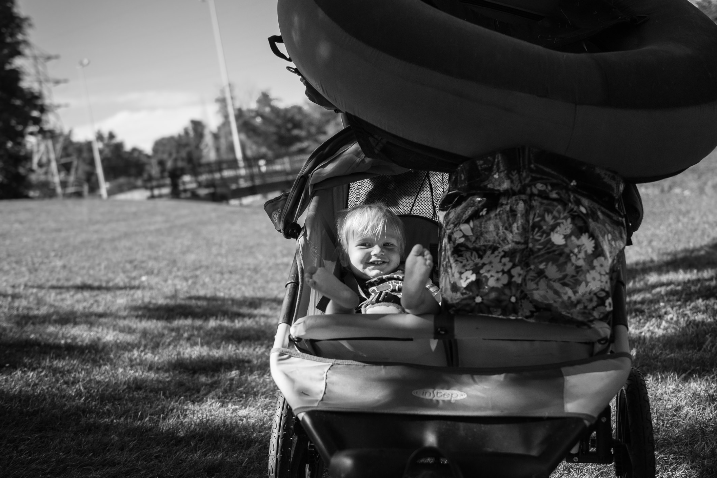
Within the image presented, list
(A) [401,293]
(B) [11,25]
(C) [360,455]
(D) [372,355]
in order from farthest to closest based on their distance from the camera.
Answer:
(B) [11,25], (A) [401,293], (D) [372,355], (C) [360,455]

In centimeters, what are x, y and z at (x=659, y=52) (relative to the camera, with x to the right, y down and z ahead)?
(99, -61, 216)

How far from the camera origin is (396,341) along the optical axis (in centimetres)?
208

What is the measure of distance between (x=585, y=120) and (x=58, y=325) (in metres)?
4.31

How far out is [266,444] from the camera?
308cm

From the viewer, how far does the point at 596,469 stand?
276cm

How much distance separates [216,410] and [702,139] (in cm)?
261

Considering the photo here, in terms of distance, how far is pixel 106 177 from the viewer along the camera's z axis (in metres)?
63.1

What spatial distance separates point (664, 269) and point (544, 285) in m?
4.39

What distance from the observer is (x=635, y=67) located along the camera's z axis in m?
2.04

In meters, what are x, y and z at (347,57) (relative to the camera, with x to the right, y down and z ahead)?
(-0.04, -0.58, 2.08)

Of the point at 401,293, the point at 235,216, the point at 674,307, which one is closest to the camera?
the point at 401,293

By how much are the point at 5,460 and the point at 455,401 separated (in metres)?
2.08

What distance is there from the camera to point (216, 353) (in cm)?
435

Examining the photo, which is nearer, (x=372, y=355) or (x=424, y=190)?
(x=372, y=355)

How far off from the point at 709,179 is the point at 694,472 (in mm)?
9333

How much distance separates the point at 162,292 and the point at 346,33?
489cm

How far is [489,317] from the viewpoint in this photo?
2036 mm

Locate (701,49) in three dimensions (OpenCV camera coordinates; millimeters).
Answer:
(1174, -648, 2247)

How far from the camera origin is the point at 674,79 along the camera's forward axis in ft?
6.76

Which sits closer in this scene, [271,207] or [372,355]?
[372,355]

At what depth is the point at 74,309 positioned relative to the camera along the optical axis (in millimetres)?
5471
